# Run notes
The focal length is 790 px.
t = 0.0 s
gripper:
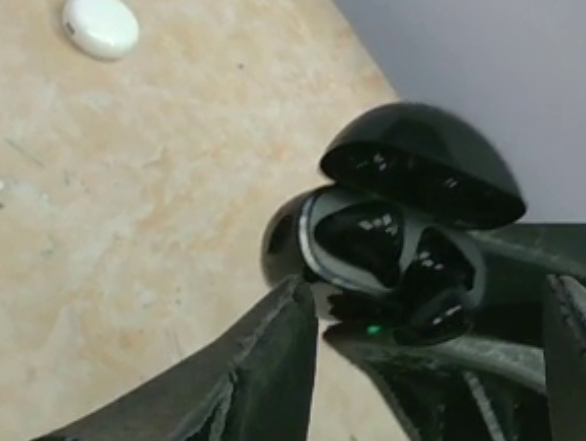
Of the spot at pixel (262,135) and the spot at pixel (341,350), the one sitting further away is the spot at pixel (262,135).
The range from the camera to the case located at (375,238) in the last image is 6 inches.
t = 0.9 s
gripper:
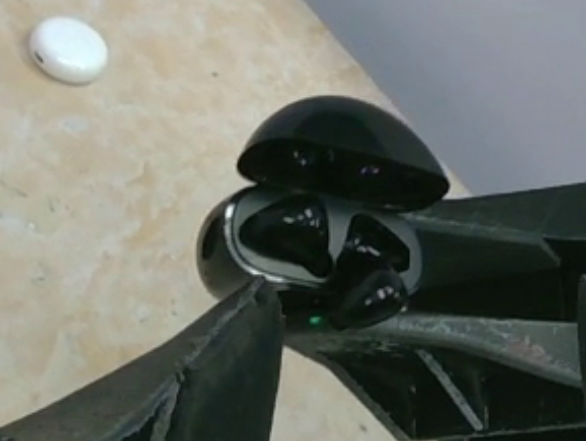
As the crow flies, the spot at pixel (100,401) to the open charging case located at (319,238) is 3 inches.
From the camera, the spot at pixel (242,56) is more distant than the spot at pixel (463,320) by 19 inches.
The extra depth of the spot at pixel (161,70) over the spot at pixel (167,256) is 4 inches.
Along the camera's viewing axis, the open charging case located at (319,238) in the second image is 6 inches out.
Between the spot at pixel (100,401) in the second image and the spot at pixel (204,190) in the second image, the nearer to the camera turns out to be the spot at pixel (100,401) in the second image.
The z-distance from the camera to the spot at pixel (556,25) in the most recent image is 27 inches.
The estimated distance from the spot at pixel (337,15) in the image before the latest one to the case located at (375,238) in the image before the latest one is 25 inches.
